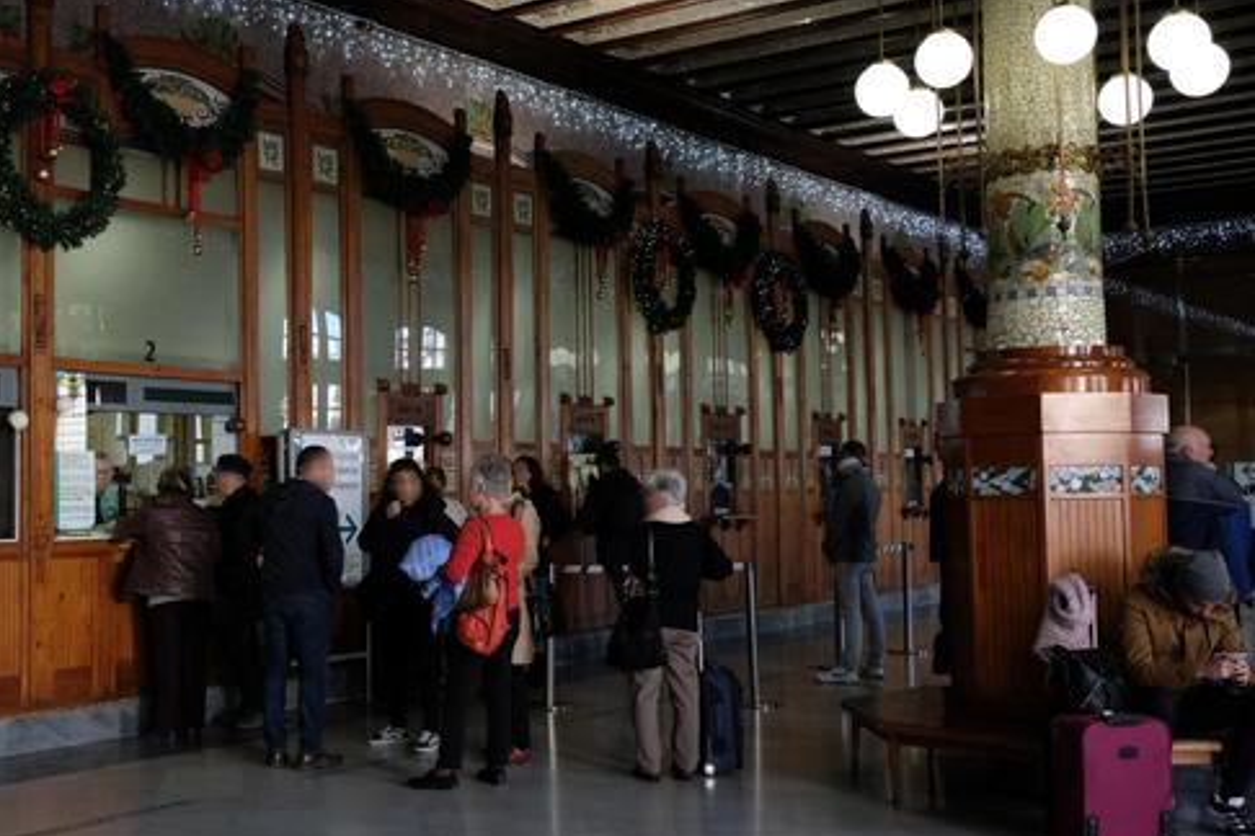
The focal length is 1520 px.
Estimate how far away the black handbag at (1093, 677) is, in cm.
560.2
